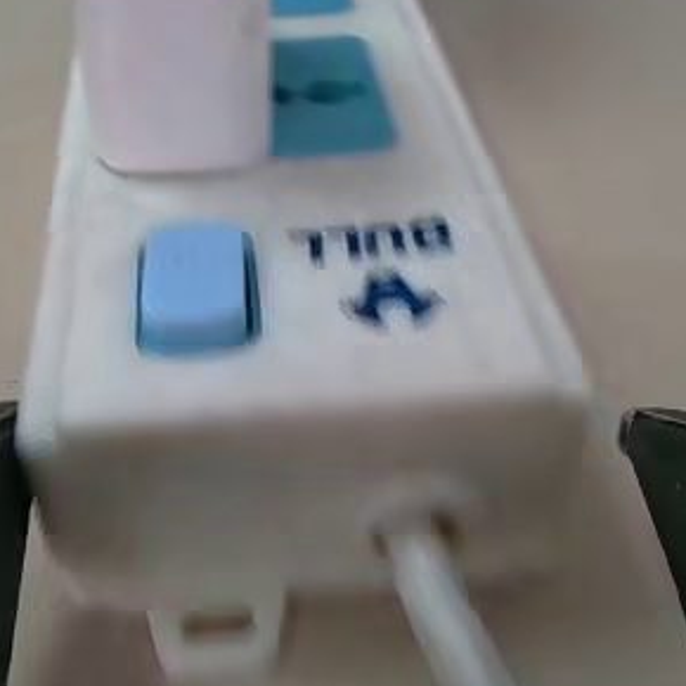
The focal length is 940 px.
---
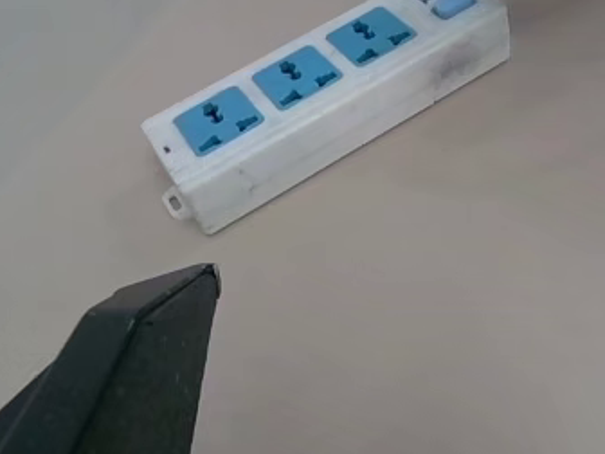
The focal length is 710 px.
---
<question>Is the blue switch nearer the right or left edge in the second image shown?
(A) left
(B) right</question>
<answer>B</answer>
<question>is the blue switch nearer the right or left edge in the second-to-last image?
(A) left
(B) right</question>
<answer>A</answer>
